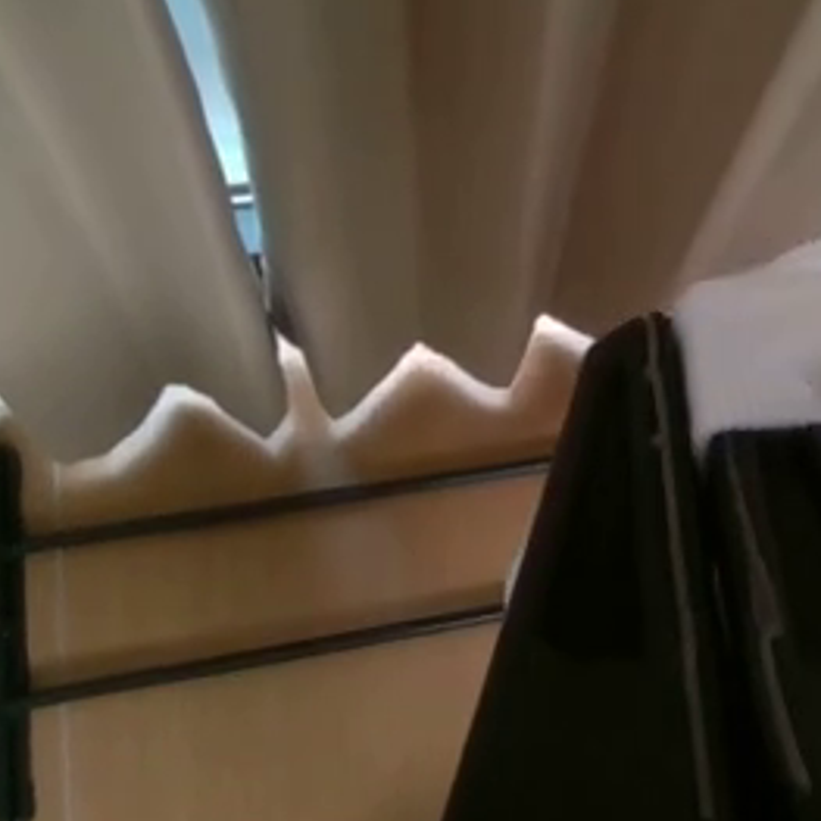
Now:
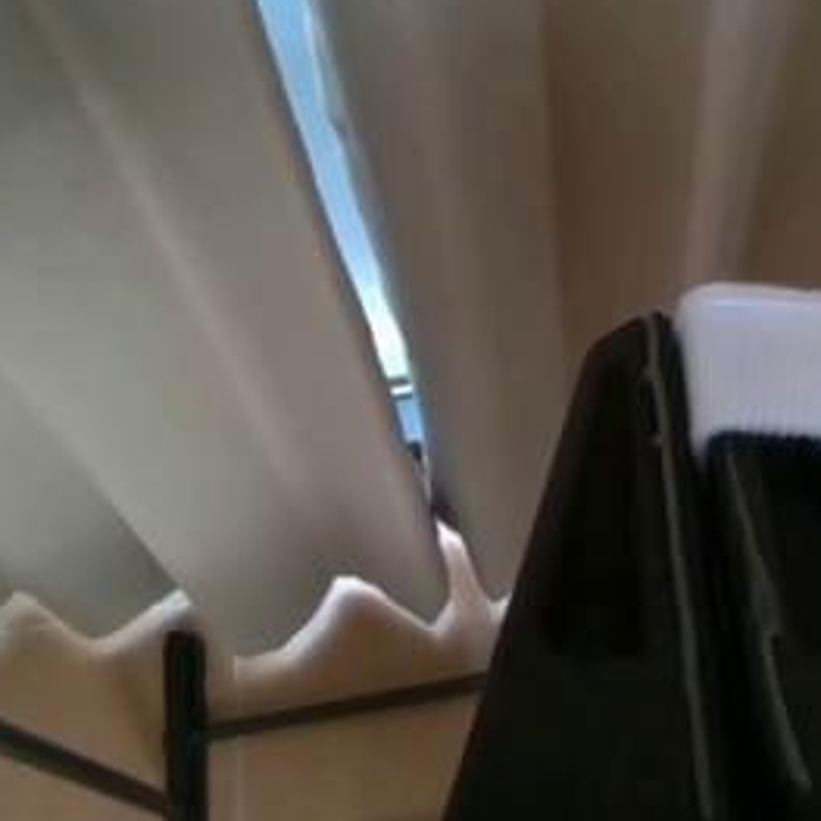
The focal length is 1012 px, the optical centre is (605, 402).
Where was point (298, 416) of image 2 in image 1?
[121, 201]
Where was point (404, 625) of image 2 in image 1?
[237, 438]
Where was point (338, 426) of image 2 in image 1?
[167, 215]
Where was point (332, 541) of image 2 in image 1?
[164, 352]
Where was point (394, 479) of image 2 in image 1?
[234, 294]
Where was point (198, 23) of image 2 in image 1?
out of view
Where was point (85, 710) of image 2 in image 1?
out of view
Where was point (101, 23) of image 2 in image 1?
out of view
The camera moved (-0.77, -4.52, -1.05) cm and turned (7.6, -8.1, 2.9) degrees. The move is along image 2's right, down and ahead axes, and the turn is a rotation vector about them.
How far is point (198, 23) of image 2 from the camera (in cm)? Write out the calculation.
Same point in image 1: out of view, so can't triangulate
Estimated depth ≈ 52.9 cm
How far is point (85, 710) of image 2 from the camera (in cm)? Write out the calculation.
Same point in image 1: out of view, so can't triangulate
Estimated depth ≈ 115.1 cm
